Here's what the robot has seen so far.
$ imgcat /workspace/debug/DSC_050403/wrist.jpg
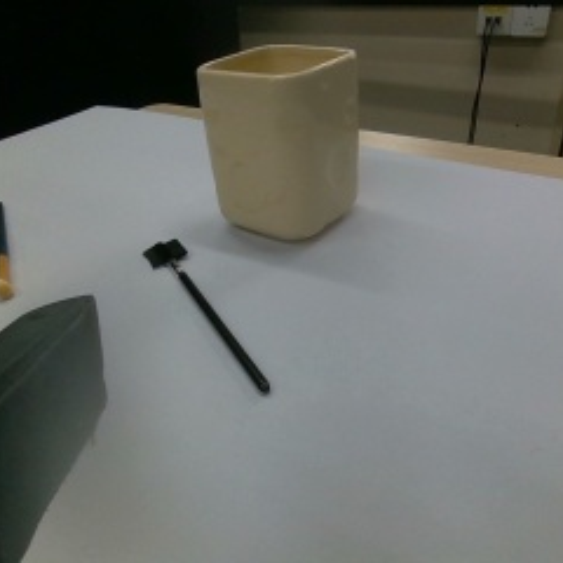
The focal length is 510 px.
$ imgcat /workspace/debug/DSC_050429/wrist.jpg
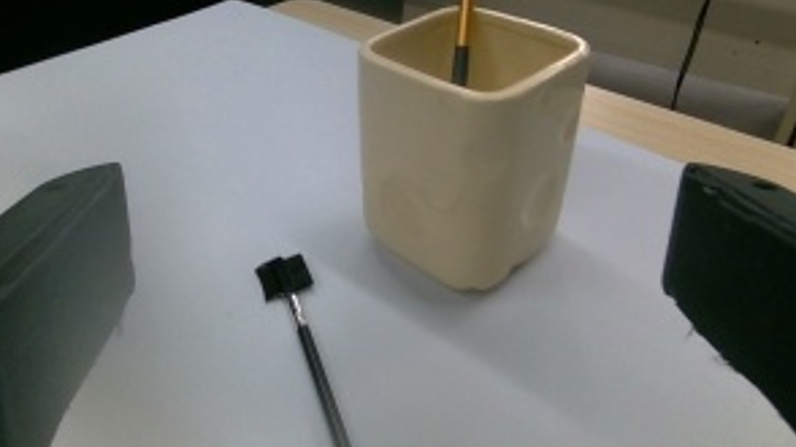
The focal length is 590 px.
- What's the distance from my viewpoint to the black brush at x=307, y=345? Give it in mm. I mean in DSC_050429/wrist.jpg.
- The picture puts the black brush at x=307, y=345 at a depth of 258 mm.
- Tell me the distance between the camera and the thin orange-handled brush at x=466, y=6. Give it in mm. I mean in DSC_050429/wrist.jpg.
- Along the camera's viewing axis, the thin orange-handled brush at x=466, y=6 is 294 mm out.
